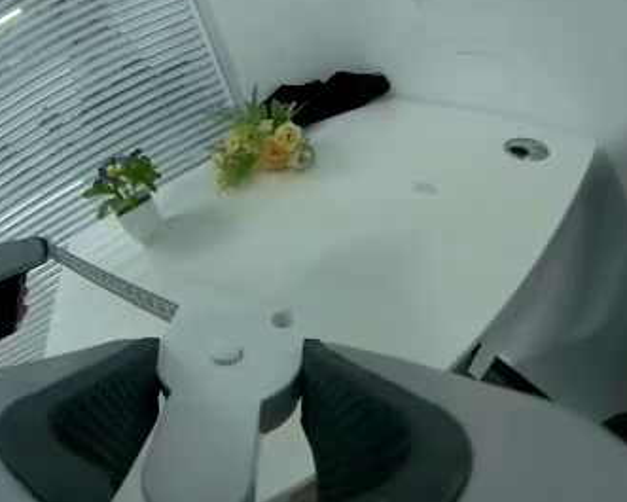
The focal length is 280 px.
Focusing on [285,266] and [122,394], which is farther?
[285,266]

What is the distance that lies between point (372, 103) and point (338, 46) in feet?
0.603

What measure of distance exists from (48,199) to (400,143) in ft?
2.363

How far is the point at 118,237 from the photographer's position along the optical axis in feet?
1.473

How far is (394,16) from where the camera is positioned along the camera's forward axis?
47.2cm

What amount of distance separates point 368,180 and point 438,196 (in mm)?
100

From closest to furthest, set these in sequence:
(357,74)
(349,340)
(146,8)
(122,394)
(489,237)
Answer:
(122,394) → (349,340) → (489,237) → (146,8) → (357,74)

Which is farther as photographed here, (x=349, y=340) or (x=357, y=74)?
(x=357, y=74)

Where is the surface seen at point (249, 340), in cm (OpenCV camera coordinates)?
(-2.2, 3.3, 10.4)

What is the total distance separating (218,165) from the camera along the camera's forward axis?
18.97 inches

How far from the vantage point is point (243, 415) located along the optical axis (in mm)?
82

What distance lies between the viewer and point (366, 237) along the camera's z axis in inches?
13.15

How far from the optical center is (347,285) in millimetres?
293

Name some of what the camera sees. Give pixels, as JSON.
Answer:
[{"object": "white tape measure case", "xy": [213, 425]}]

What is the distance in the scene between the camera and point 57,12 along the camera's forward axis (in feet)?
0.938

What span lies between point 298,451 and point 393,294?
0.153 m

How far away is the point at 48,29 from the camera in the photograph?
29.1cm

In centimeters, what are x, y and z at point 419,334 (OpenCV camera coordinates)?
(8.8, 6.9, 24.2)
